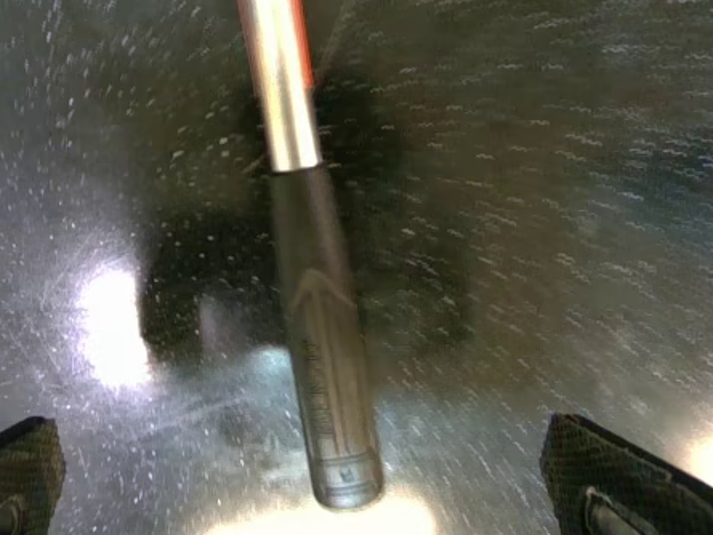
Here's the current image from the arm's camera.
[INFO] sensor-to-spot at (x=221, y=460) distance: 12 centimeters
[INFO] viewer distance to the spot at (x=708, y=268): 12 centimeters
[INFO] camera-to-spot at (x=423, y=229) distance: 11 centimeters
